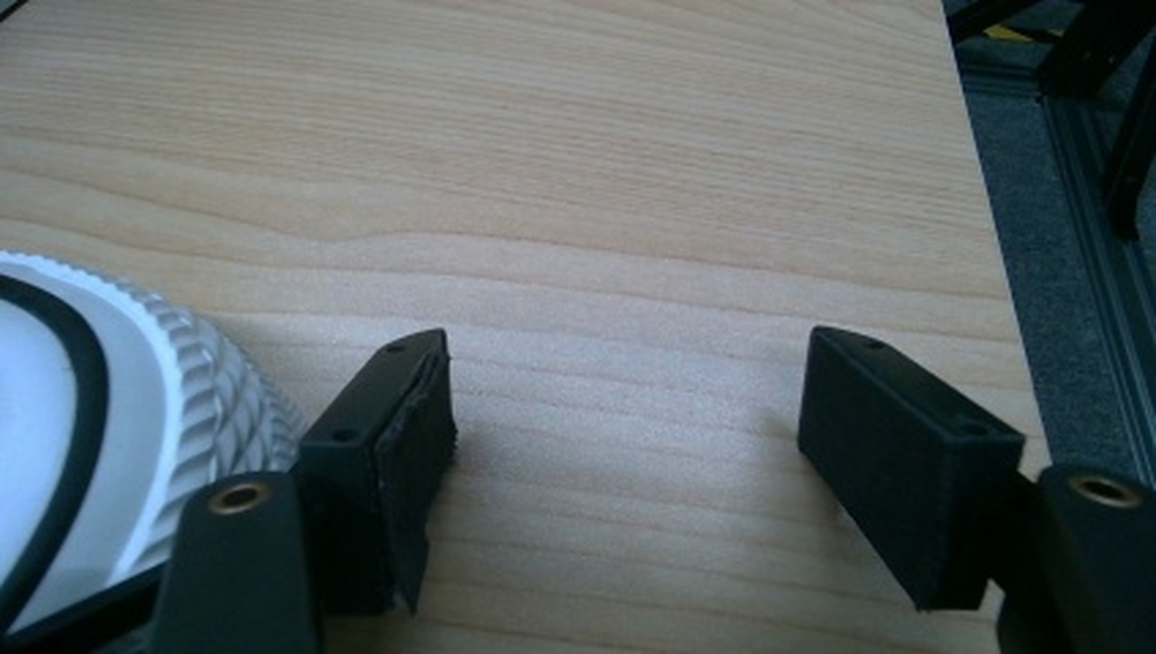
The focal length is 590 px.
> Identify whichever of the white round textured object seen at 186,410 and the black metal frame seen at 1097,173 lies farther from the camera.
The black metal frame
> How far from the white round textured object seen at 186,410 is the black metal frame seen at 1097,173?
57 inches
